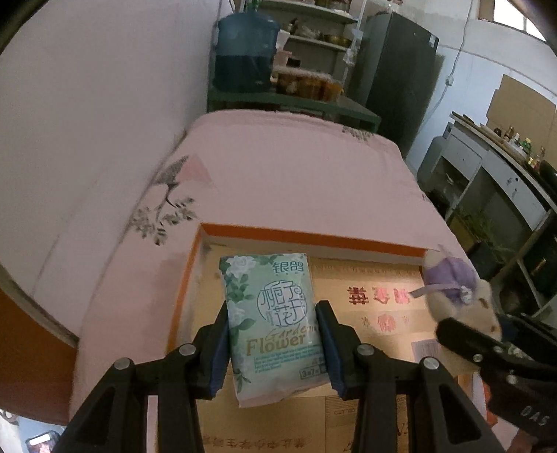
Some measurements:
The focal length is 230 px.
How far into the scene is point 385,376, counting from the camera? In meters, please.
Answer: Approximately 0.056 m.
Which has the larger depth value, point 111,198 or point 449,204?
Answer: Point 449,204.
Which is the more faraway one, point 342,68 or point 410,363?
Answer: Point 342,68.
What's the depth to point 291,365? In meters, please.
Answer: Approximately 0.085 m.
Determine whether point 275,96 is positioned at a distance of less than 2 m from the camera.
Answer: Yes.
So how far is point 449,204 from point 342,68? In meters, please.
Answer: Approximately 1.524 m.
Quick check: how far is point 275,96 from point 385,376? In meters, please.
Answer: Approximately 1.009 m.
